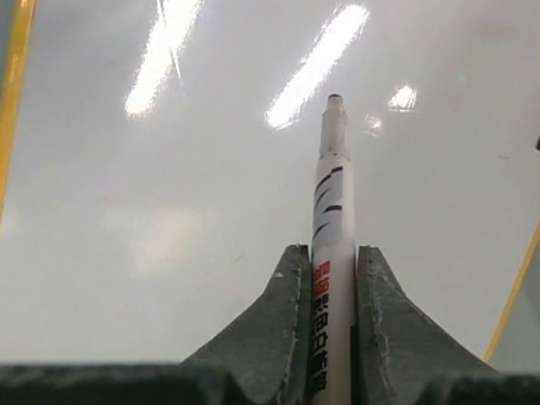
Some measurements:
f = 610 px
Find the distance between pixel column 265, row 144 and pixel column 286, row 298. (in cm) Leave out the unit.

20.2

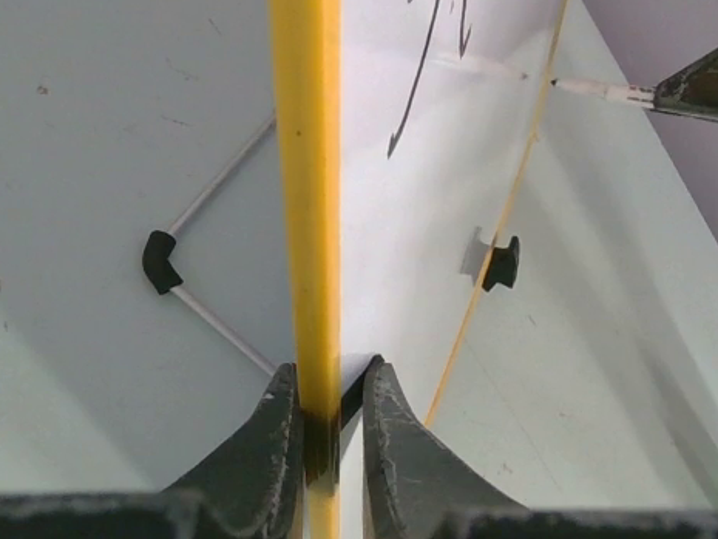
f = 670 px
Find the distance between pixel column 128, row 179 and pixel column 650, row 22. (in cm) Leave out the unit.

61.1

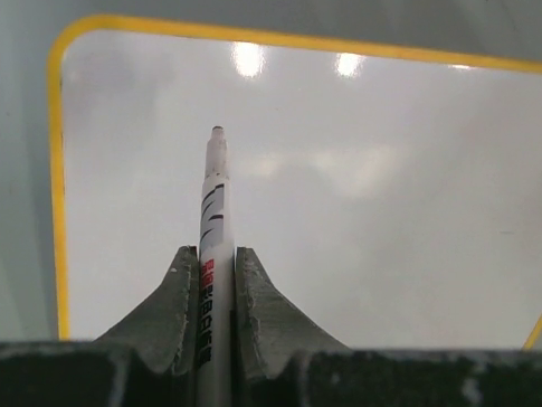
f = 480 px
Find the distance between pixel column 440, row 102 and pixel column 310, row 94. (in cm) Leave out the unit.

7.4

